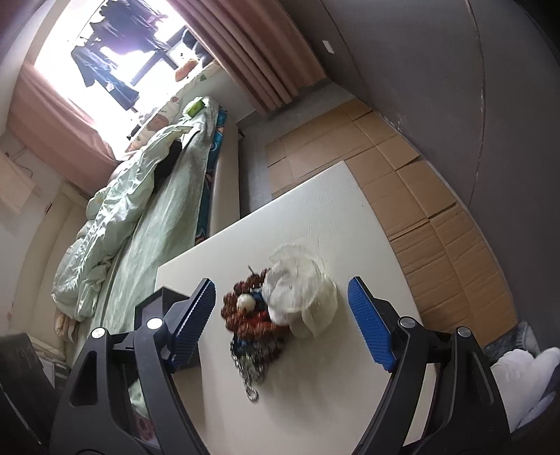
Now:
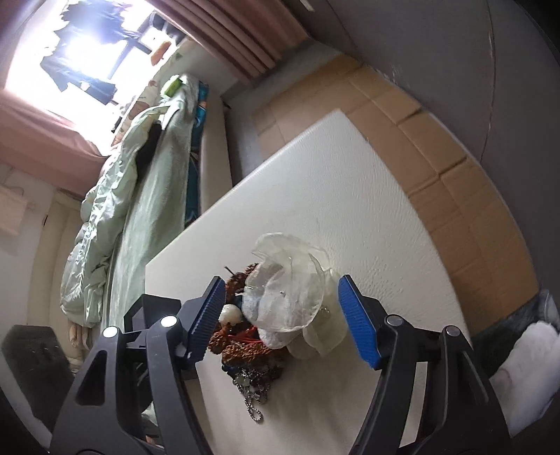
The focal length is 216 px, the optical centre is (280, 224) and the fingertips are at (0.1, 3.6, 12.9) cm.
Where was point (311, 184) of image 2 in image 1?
[316, 214]
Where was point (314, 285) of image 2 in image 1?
[313, 281]
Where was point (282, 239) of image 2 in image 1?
[294, 249]
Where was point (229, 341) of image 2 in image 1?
[244, 322]
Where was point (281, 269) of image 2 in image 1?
[288, 273]
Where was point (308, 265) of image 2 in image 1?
[310, 268]
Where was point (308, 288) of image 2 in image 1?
[309, 283]
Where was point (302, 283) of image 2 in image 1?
[304, 279]
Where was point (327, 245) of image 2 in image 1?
[323, 258]
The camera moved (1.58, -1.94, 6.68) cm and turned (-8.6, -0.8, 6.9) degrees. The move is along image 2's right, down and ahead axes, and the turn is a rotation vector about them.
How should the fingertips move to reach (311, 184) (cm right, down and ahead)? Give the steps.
In image 1: (316, 214)
Lens distortion: small
With the camera's turn undone = (316, 214) rotated by (8.6, 0.8, -6.9) degrees = (316, 176)
Parallax in y = 176 - 184 = -8 px, too small to triangulate
Depth by eye ≈ 19.3 cm
Right of the camera ≈ 2.9 cm
Down from the camera ≈ -3.7 cm
From the fingertips = (right, down, depth) - fingertips = (2.9, -3.7, 19.3) - (0.1, 3.6, 12.9) = (2.8, -7.3, 6.4) cm
Between the fingers? no
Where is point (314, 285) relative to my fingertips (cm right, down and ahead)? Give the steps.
In image 1: (313, 281)
Lens distortion: small
With the camera's turn undone = (313, 281) rotated by (8.6, 0.8, -6.9) degrees = (320, 243)
Parallax in y = 243 - 285 = -42 px
Pixels from centre = 243 - 224 = 19 px
Depth = (focal length · move down - pixels from centre · move ahead) / parallax = (216 · (-1.94) - 19 · 6.68) / (-42) = (-419.04 - 126.92) / (-42) = -545.96 / (-42) = 13.0 cm
Right of the camera = (x - centre x) · depth / focal length = (314 - 280) · 13.0 / 216 = 2.0 cm
Down from the camera = (y - centre y) · depth / focal length = (285 - 224) · 13.0 / 216 = 3.7 cm
From the fingertips = (right, down, depth) - fingertips = (2.0, 3.7, 13.0) - (0.1, 3.6, 12.9) = (1.9, 0.1, 0.1) cm
Between the fingers? maybe
